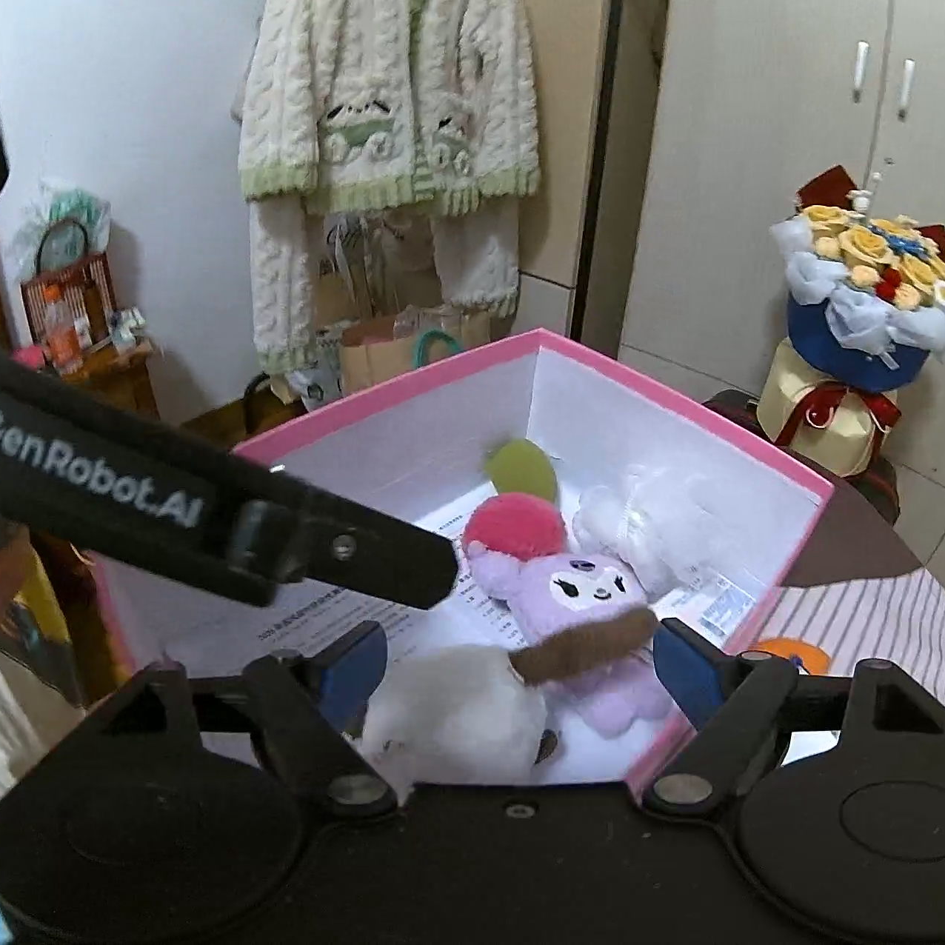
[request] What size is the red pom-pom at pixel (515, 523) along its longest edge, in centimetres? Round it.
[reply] 5
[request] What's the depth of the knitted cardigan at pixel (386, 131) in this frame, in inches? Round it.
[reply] 28
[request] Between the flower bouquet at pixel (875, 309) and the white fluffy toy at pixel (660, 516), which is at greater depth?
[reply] flower bouquet
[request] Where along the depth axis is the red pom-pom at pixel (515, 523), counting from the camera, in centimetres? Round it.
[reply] 30
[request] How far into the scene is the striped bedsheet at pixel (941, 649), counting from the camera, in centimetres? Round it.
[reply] 31
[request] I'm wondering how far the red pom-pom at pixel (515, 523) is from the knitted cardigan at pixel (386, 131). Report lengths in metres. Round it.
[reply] 0.77
